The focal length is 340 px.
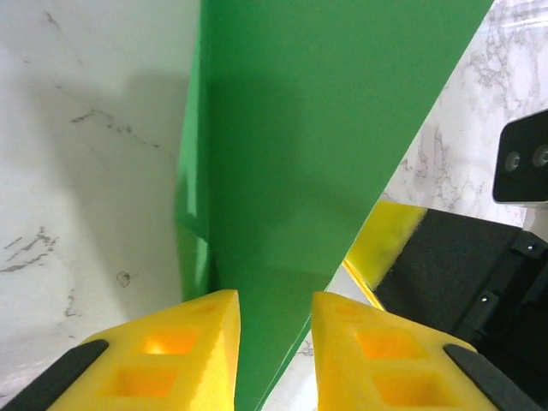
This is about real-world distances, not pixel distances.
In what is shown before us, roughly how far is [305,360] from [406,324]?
117 mm

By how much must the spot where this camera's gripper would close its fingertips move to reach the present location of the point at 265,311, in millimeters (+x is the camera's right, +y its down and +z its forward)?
(-3, 3, 7)

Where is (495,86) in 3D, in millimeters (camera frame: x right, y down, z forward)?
(213, -112, 318)

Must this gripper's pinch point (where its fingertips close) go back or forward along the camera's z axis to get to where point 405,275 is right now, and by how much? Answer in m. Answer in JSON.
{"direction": "forward", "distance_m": 0.022}

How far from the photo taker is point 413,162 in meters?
0.223

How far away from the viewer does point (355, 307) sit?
80 millimetres

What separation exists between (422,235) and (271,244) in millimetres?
56

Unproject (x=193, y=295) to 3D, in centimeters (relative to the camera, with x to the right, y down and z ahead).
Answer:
(-2.7, 3.1, 11.3)

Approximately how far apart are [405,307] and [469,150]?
9.28 inches

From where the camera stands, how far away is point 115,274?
0.099 metres

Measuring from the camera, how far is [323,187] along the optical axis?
9.4 cm

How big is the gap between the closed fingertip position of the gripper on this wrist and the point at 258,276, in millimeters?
12

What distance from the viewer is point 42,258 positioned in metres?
0.086

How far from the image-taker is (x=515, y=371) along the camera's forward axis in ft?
0.358

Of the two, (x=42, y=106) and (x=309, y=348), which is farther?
(x=309, y=348)

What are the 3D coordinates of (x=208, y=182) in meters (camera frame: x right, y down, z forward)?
(-0.021, -0.007, 0.110)

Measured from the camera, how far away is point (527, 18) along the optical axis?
35.3 centimetres

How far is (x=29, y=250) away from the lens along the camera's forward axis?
8.4 centimetres

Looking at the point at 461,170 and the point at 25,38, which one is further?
the point at 461,170

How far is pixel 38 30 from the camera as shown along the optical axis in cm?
7.8

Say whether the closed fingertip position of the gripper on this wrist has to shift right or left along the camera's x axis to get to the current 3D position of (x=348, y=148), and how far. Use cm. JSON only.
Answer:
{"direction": "right", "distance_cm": 1.9}

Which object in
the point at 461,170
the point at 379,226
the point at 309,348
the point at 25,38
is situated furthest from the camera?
the point at 461,170

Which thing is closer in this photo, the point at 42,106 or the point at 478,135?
the point at 42,106

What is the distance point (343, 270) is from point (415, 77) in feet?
0.402

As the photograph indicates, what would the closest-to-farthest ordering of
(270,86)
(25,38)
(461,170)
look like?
(25,38)
(270,86)
(461,170)

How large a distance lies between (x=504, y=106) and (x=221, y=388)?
0.406 m

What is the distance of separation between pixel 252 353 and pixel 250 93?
3.15 inches
